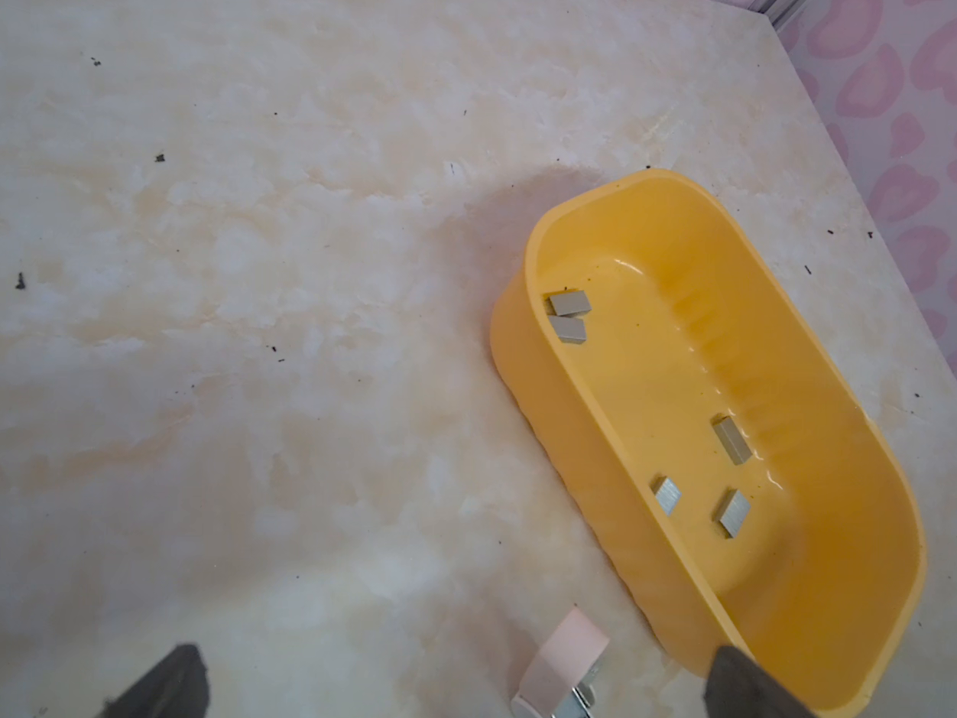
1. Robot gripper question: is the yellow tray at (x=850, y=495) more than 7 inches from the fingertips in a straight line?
Yes.
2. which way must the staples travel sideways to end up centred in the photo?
Left.
